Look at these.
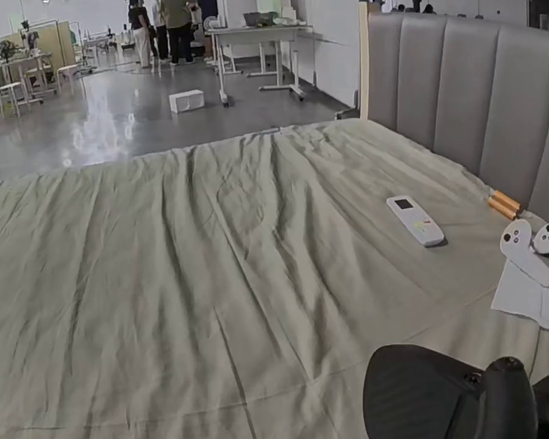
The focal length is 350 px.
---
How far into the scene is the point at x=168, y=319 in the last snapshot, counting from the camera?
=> Close to 43.2 centimeters.
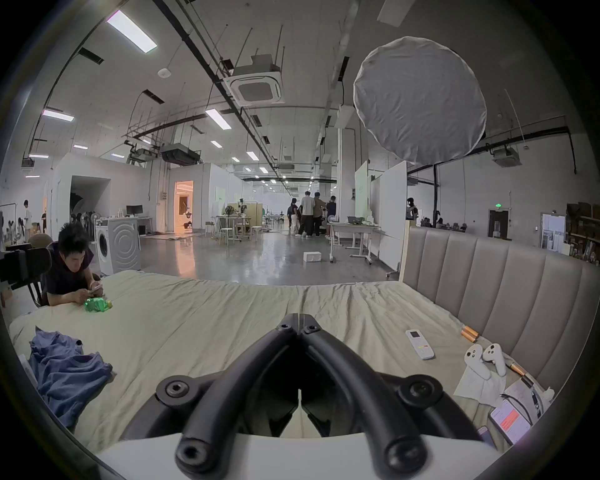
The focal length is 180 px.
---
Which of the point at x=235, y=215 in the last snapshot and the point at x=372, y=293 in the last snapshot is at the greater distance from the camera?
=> That's the point at x=235, y=215 in the last snapshot.
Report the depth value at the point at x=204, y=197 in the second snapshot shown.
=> 639.8 centimeters, roughly.
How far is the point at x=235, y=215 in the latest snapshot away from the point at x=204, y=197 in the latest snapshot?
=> Straight line: 176.6 centimeters.
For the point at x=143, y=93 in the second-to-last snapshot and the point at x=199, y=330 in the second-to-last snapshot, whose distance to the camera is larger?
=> The point at x=143, y=93 in the second-to-last snapshot, by depth.
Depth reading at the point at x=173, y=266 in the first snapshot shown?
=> Roughly 52.4 centimeters from the viewpoint.
